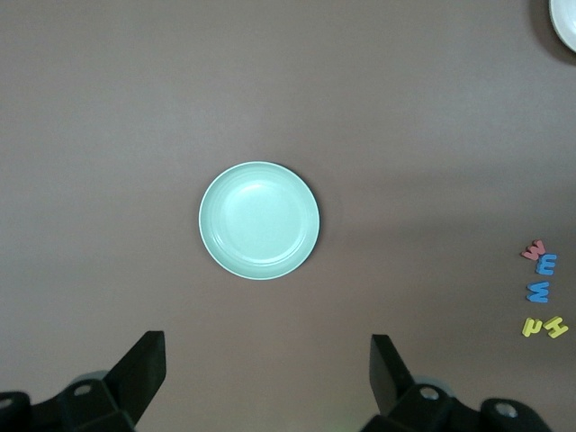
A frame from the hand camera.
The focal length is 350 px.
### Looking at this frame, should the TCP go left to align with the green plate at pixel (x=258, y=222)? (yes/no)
yes

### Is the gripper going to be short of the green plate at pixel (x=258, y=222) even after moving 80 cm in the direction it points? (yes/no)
no

